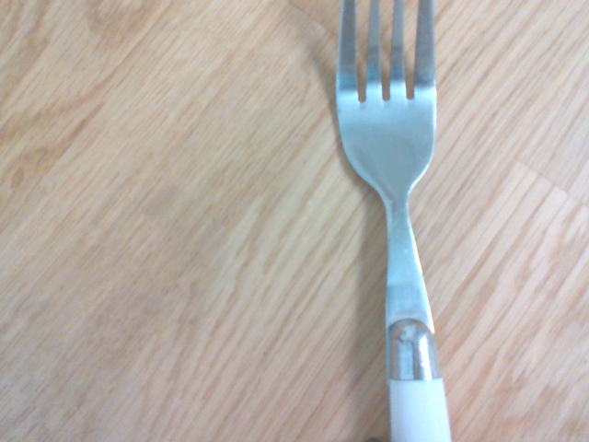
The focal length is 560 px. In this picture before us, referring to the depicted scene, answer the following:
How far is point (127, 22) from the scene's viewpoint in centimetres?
16.6

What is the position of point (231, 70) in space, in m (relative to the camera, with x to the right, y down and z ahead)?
(-0.019, -0.043, 0.164)

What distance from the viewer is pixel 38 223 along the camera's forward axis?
0.156 meters

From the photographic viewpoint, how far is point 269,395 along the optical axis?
0.489 feet

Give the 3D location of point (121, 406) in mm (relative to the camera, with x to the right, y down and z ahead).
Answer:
(-46, 50, 148)

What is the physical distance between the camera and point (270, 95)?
16.3cm

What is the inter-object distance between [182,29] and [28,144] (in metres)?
0.055

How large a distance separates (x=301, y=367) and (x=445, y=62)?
0.317ft

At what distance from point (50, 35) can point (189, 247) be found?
0.076 m

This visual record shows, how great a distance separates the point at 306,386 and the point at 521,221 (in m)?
0.075

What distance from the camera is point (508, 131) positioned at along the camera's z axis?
6.34 inches

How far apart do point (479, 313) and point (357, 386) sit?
39 mm

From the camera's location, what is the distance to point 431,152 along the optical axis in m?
0.156

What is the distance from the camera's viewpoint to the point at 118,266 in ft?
0.505

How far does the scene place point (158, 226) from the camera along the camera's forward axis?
0.511ft

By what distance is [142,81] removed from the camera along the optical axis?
0.534 ft

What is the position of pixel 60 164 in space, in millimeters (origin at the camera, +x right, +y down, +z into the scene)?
(-66, -14, 159)

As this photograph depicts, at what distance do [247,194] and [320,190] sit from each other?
0.82 inches
